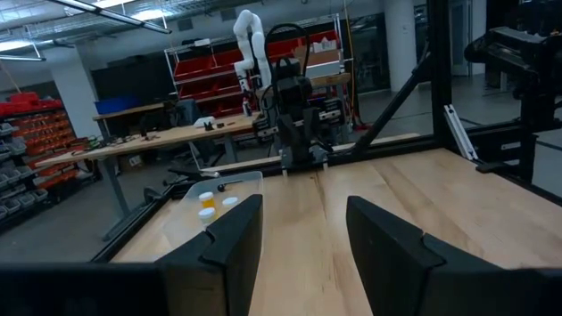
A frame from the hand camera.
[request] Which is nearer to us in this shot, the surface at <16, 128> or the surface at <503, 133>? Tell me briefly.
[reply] The surface at <503, 133>, I think.
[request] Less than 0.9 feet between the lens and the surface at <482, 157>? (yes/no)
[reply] no
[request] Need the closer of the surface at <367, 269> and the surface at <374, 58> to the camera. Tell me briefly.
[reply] Pretty sure it's the surface at <367, 269>.
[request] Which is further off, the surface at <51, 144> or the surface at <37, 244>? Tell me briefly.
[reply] That's the surface at <51, 144>.
